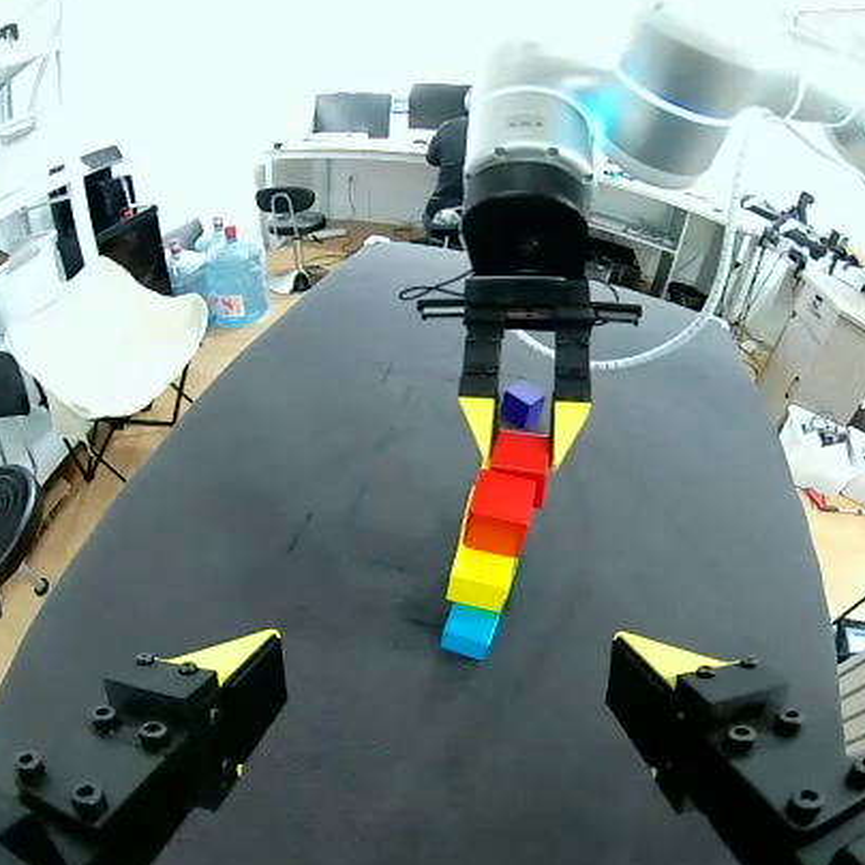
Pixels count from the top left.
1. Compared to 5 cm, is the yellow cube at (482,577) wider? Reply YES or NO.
NO
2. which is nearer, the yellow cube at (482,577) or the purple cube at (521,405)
yellow cube
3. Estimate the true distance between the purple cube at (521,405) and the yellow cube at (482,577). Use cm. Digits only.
23.6
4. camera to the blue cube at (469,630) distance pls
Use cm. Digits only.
26.4
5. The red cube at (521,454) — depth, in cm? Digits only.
24.3
